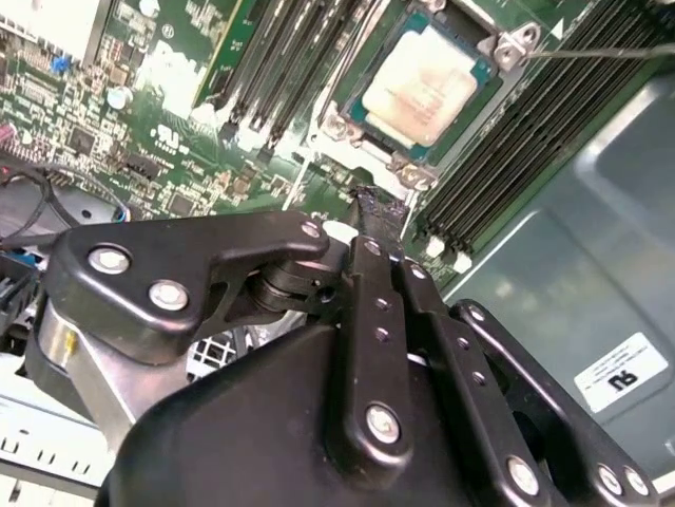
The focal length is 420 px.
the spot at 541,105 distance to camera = 8 inches
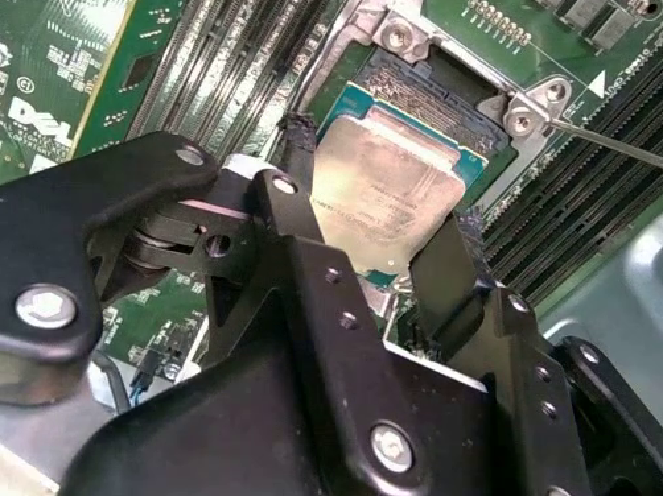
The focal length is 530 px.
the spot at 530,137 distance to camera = 6 inches
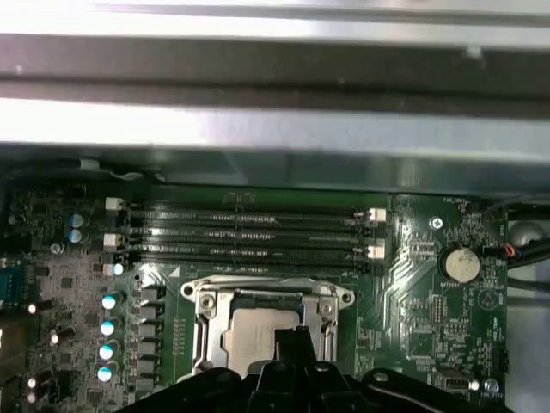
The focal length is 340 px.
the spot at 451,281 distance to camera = 8 inches
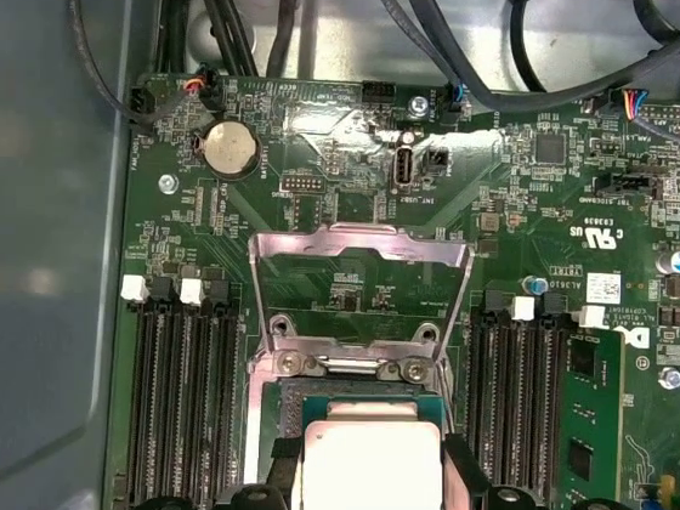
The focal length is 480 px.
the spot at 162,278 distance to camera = 7 inches
